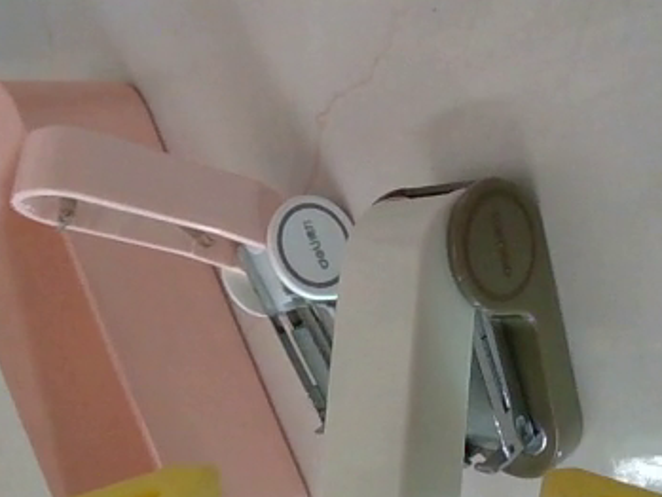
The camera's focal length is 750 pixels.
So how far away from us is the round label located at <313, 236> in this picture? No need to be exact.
0.18 m.
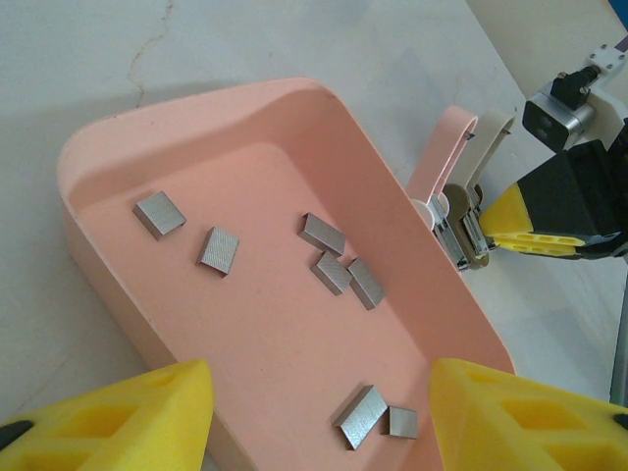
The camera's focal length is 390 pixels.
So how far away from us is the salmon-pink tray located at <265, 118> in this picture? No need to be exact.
0.18 m.
